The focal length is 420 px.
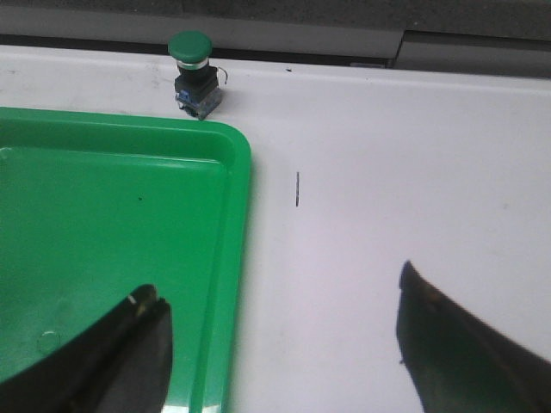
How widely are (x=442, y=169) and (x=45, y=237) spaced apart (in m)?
0.351

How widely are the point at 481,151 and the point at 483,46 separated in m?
0.122

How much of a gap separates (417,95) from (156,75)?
10.95 inches

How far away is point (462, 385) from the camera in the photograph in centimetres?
7.9

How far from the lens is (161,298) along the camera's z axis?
10.7cm

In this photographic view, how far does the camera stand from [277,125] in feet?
1.384

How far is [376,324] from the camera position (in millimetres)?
317

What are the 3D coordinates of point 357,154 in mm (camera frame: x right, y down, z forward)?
(81, -40, 406)

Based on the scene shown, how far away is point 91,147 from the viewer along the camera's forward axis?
388 mm

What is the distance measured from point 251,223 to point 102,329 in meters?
0.272

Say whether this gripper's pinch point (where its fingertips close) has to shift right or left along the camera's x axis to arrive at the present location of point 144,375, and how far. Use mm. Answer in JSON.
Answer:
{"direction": "left", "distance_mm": 32}

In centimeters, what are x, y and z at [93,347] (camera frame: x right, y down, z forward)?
(-3.4, 2.8, 8.1)

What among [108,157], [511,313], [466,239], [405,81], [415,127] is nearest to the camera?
[511,313]

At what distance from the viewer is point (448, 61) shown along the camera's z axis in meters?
0.470

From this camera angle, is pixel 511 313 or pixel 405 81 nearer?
pixel 511 313

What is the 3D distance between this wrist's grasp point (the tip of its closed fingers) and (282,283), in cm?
21.8

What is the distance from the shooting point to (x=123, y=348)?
3.39 inches

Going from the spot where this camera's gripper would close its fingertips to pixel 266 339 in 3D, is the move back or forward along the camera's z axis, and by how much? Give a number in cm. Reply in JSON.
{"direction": "forward", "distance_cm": 19.1}

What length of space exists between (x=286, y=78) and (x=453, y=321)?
1.322 feet

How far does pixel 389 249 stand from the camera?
35.2 cm

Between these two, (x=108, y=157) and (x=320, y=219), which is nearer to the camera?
(x=320, y=219)

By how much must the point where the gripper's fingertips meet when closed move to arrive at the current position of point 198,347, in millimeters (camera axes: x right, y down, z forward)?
(-56, 75, 185)

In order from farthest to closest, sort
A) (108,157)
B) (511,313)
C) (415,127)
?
(415,127) → (108,157) → (511,313)

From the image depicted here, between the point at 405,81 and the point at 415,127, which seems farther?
the point at 405,81

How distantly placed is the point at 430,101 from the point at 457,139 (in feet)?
0.180

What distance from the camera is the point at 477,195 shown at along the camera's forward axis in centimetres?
38.4

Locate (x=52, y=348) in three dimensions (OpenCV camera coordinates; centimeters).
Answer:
(-15.3, 10.6, 29.8)
